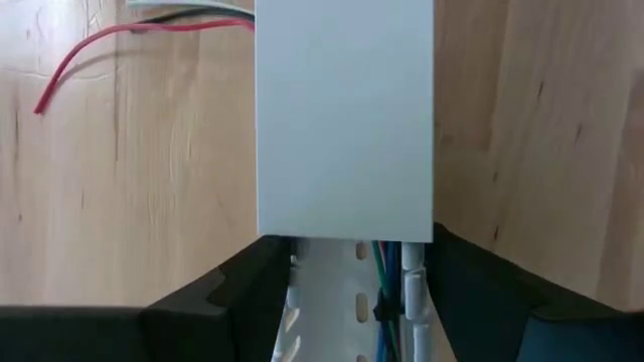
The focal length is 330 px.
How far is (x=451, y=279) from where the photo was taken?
0.085 m

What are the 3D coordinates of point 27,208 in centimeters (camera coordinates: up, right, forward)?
(-1.3, -16.0, 17.4)

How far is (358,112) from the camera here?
0.088 metres

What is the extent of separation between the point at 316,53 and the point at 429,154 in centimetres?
4.1

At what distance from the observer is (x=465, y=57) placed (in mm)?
124

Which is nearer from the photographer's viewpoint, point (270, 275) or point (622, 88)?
point (270, 275)

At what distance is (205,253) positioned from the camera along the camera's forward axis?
0.502 ft

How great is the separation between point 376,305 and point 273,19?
0.093 metres

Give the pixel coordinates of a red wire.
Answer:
(93, 38)

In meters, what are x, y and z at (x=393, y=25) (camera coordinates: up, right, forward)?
(0.042, 0.018, 0.085)

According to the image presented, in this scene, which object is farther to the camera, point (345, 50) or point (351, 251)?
point (351, 251)

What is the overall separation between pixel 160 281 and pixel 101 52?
0.380ft

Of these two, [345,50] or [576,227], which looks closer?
[345,50]

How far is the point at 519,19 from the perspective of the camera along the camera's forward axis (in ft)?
0.392

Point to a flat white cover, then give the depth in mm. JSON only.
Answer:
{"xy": [343, 120], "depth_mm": 88}

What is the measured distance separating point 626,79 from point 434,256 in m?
0.096

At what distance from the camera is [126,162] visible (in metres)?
0.159

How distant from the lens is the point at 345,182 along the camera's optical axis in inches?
3.53

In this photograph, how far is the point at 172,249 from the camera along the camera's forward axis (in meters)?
0.157
